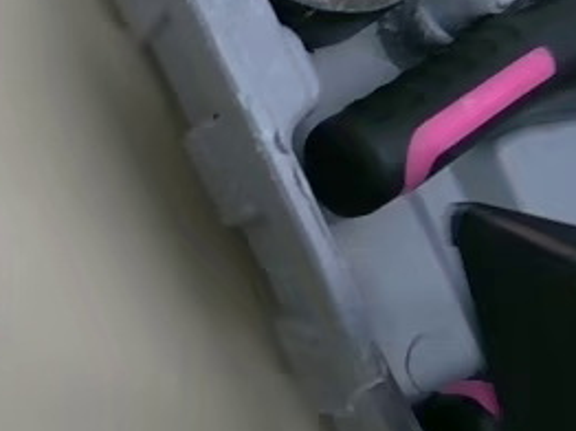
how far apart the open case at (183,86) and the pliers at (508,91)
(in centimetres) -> 4.3
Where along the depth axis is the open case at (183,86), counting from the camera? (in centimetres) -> 10.3
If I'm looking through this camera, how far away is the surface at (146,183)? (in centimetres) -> 10.7
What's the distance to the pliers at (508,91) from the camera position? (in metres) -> 0.115
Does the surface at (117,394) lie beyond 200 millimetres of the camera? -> nope
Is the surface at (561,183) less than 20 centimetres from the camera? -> yep
